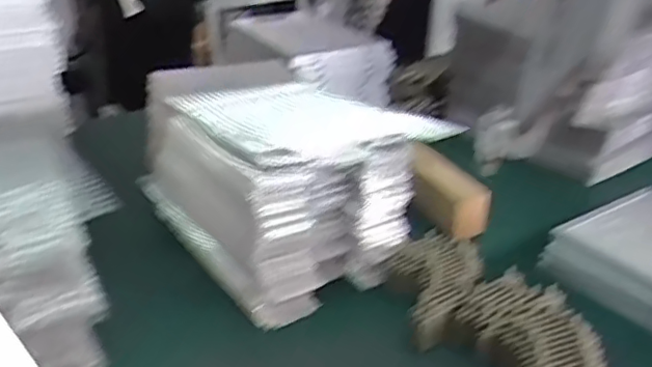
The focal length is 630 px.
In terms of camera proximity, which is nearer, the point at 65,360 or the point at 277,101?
the point at 65,360

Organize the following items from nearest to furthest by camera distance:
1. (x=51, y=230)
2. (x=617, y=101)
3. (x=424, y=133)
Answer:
(x=51, y=230), (x=424, y=133), (x=617, y=101)

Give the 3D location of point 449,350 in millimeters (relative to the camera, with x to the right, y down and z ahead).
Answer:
(131, 179, 679)

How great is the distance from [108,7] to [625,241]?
185.7cm

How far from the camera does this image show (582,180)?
40.24 inches

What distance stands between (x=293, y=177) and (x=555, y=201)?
594 millimetres

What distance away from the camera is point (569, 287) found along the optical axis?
0.721 metres

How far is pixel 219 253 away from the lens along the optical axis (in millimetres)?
756

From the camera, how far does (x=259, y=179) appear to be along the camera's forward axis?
642mm

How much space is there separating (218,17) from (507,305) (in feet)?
6.904

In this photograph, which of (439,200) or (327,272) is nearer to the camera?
(327,272)

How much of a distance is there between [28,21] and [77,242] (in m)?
0.393

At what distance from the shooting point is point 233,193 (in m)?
0.679

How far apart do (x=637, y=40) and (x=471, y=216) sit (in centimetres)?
34.1

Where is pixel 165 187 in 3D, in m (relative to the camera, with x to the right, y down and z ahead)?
(-0.222, 0.005, 0.878)

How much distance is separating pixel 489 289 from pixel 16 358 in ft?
1.849

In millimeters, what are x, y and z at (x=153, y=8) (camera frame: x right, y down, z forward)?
(-565, -572, 2076)

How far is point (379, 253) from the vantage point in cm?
75.6

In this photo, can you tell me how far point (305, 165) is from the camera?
0.651 meters

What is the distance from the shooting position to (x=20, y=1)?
82.0 centimetres

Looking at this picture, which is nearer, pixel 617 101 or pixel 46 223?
pixel 46 223

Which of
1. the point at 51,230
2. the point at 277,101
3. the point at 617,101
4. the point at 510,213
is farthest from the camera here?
the point at 510,213

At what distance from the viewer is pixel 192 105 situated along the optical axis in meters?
0.768
